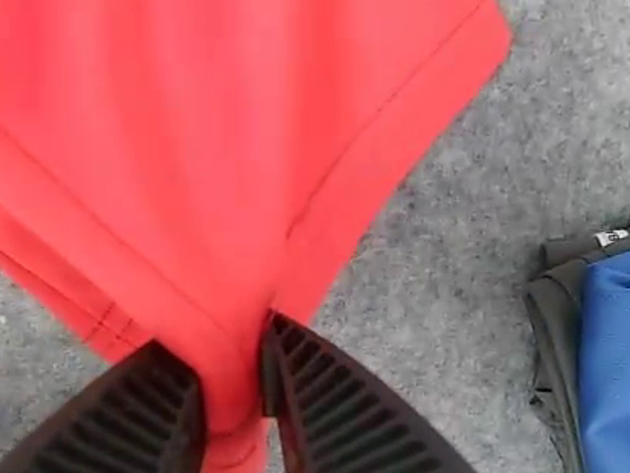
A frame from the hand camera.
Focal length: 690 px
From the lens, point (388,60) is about 186 millimeters away.
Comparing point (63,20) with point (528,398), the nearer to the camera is point (63,20).
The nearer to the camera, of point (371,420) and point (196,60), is point (371,420).
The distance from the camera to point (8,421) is 199 millimeters.
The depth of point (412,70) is 189 millimeters.
